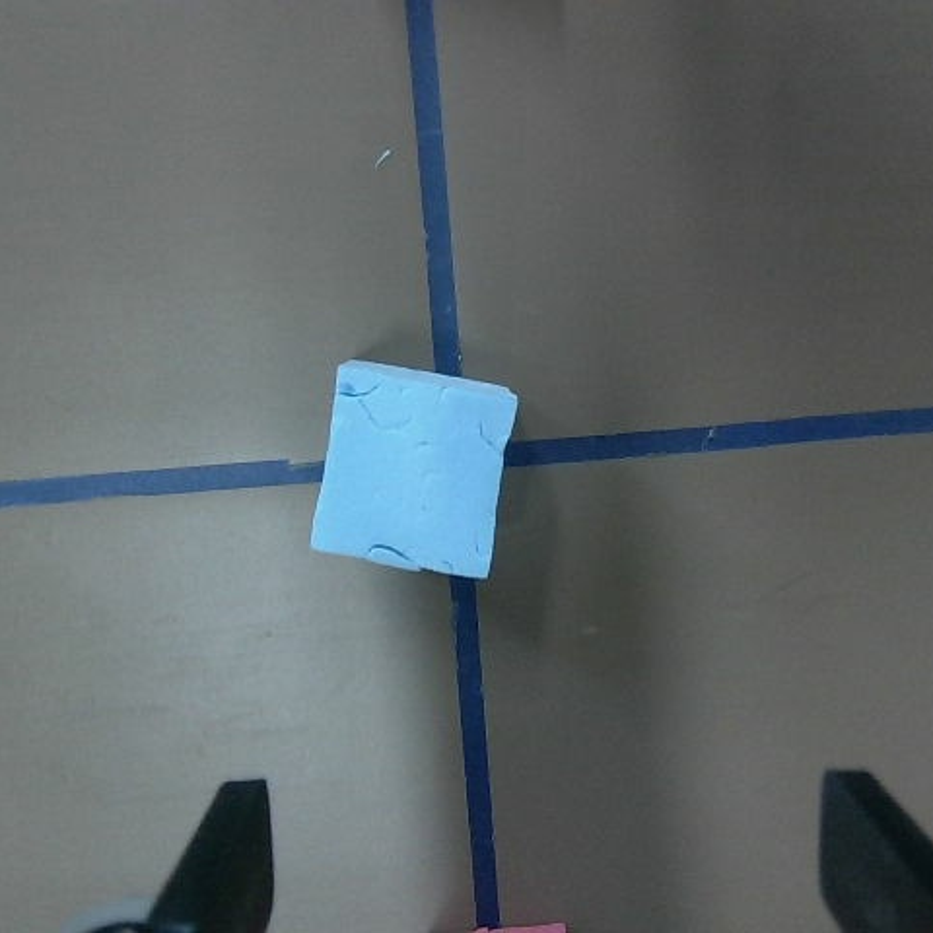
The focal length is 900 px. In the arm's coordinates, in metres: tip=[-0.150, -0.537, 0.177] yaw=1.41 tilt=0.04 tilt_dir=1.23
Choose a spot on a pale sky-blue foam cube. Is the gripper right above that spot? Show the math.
Pale sky-blue foam cube: pixel (414, 455)
Going straight down, the gripper lands at: (486, 555)
Error right in the image: about -0.025 m
Error up in the image: about 0.047 m
Image right, in the arm's axes = (cos(yaw), sin(yaw)) = (cos(1.41), sin(1.41)) = (0.160, 0.987)
Image up, in the arm's axes = (-sin(yaw), cos(yaw)) = (-0.987, 0.160)
Move = error right * image right + error up * image up = -0.025 * (0.160, 0.987) + 0.047 * (-0.987, 0.160) = (-0.050, -0.017) m
New position = tip + move = (-0.150, -0.537) + (-0.050, -0.017) = (-0.200, -0.554) m
Length of the move = sqrt((-0.050)^2 + (-0.017)^2) = 0.053 m
Lined up (within 0.02 m)? 0.053 >= 0.02, so no
